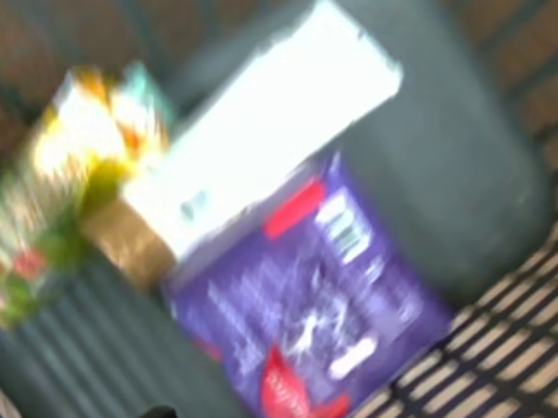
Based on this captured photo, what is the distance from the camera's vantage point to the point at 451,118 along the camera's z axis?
0.383 m

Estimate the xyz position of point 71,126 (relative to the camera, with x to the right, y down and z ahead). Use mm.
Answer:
(-102, -41, 303)

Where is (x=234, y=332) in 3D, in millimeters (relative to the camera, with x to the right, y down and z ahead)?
(-24, 70, 321)

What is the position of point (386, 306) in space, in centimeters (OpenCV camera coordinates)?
(6.3, 5.7, 32.1)

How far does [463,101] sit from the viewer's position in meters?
0.377

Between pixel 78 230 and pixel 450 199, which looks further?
pixel 450 199

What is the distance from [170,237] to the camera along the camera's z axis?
309 millimetres

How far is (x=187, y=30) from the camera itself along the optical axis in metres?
0.308

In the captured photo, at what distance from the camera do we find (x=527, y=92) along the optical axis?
32.4cm

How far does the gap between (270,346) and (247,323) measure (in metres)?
0.018

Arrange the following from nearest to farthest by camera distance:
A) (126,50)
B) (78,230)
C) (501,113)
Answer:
(126,50) < (78,230) < (501,113)

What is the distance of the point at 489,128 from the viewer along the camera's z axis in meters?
0.374

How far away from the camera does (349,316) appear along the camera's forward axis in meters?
0.322

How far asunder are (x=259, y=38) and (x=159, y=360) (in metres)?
0.211

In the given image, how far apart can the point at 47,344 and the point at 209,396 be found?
0.103m

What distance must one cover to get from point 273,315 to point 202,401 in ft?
0.286

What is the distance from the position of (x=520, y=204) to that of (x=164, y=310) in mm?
249

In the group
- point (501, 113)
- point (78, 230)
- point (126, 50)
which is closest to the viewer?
point (126, 50)

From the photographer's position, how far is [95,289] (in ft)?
1.212

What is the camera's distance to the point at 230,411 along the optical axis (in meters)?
0.362

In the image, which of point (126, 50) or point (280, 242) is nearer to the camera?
point (126, 50)

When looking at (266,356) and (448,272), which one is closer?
(266,356)

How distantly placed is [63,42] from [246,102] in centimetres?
9.7
